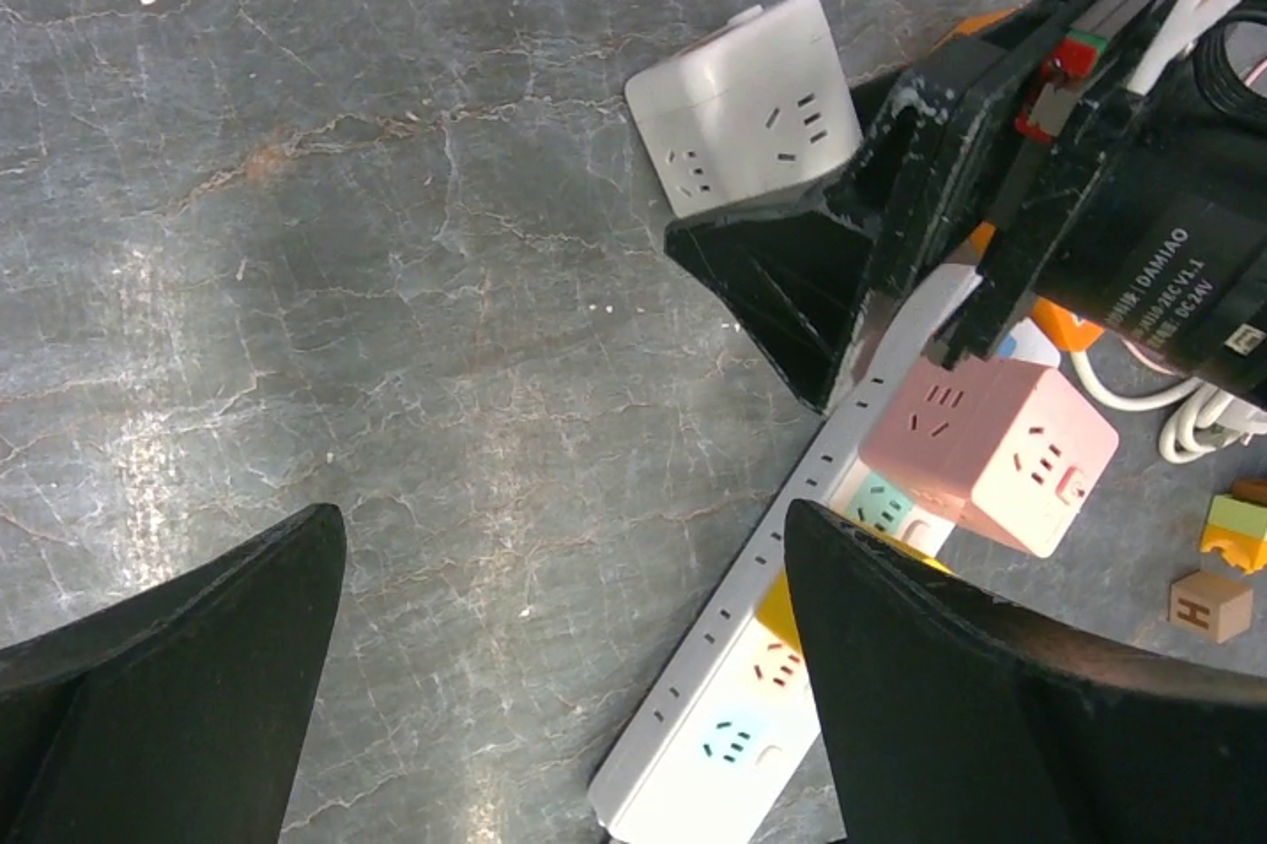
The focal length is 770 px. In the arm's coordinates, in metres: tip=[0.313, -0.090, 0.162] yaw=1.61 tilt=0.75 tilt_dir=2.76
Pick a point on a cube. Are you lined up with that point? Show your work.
Cube: pixel (993, 445)
Spot straight below the gripper: (423, 393)
Offset right in the picture ~ 0.192 m
Offset up in the picture ~ -0.019 m
Picture right, in the arm's axes = (cos(yaw), sin(yaw)) = (cos(1.61), sin(1.61)) = (-0.039, 0.999)
Picture up, in the arm's axes = (-sin(yaw), cos(yaw)) = (-0.999, -0.039)
Move = offset right * picture right + offset up * picture up = 0.192 * (-0.039, 0.999) + (-0.019) * (-0.999, -0.039) = (0.011, 0.193) m
Target = tip + move = (0.313, -0.090) + (0.011, 0.193) = (0.324, 0.103) m
Length of the move = sqrt(0.011**2 + 0.193**2) = 0.193 m
Lined up (within 0.02 m)? 0.193 >= 0.02, so no
